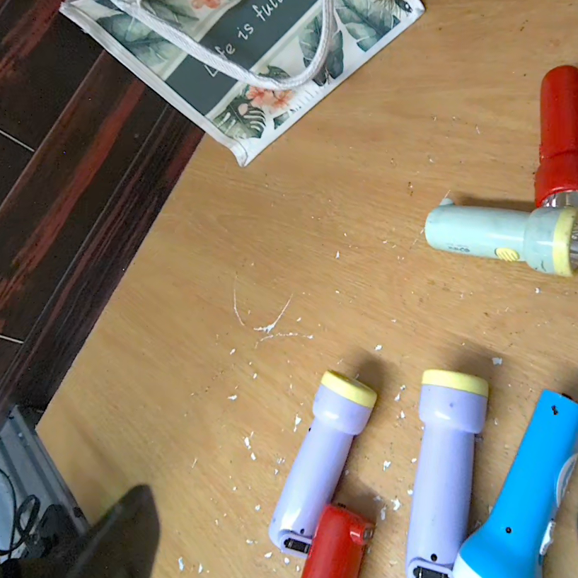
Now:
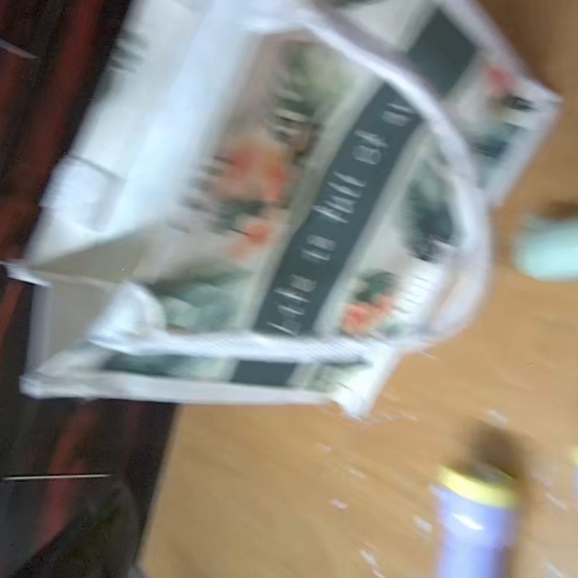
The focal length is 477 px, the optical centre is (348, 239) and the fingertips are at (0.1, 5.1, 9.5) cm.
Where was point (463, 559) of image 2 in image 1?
[319, 436]
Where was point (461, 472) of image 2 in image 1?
[337, 375]
